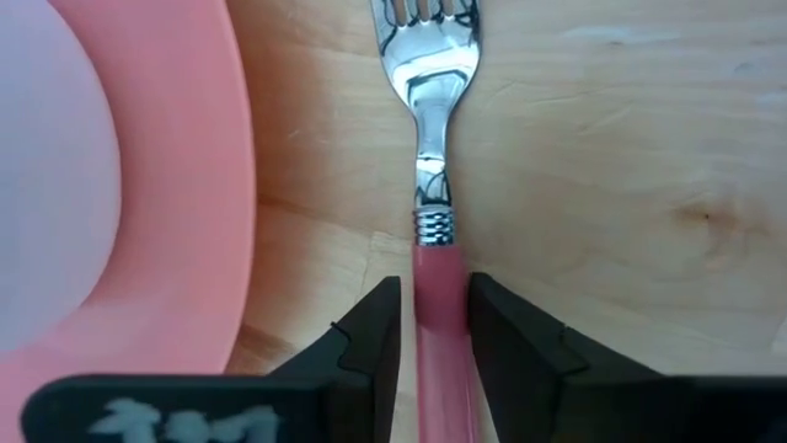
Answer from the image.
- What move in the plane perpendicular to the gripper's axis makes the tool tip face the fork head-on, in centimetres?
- 0.3 centimeters left and 6.2 centimeters up
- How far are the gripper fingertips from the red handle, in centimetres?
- Around 2.1 centimeters
